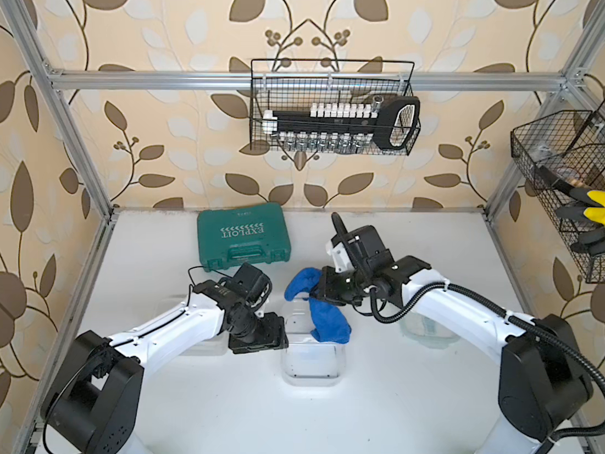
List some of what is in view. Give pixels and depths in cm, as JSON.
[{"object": "green plastic tool case", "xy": [249, 234], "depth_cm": 110.2}]
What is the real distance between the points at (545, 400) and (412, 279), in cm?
22.6
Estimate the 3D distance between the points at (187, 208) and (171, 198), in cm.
5.7
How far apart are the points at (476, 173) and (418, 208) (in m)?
0.184
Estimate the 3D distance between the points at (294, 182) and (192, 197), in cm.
31.4
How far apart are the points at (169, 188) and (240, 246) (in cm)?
30.9
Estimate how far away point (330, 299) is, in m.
0.781
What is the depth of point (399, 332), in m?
0.974
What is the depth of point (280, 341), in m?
0.777
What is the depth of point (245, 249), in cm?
109.3
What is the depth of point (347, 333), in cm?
89.2
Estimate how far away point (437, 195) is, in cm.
122.1
